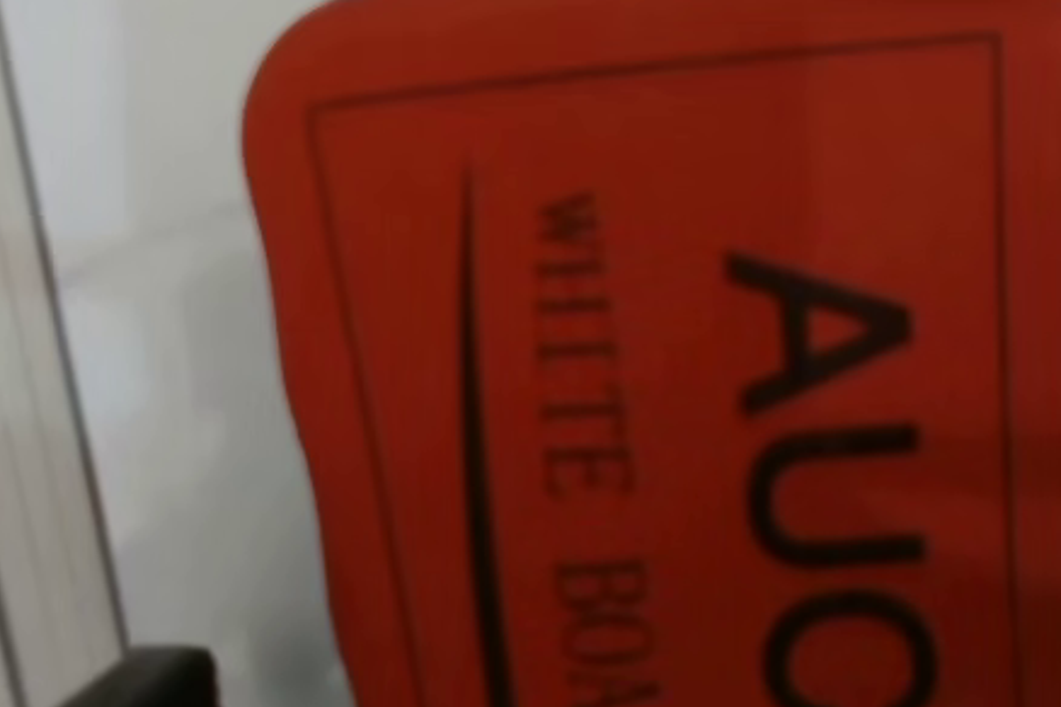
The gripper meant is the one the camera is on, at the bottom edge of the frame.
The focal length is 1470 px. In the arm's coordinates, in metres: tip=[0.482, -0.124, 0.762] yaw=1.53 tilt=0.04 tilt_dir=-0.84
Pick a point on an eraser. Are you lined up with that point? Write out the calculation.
Eraser: at (674, 407)
Where the gripper would land: (710, 702)
Offset right in the image ≈ -0.003 m
Offset up in the image ≈ 0.028 m
Image right, in the arm's axes = (cos(yaw), sin(yaw)) = (cos(1.53), sin(1.53)) = (0.041, 0.999)
Image up, in the arm's axes = (-sin(yaw), cos(yaw)) = (-0.999, 0.041)
Move = offset right × image right + offset up × image up = -0.003 × (0.041, 0.999) + 0.028 × (-0.999, 0.041) = (-0.028, -0.002) m
Target = tip + move = (0.482, -0.124) + (-0.028, -0.002) = (0.454, -0.126) m
Distance to move = √((-0.028)² + (-0.002)²) = 0.028 m
Lined up (within 0.02 m)? 0.028 ≥ 0.02, so no
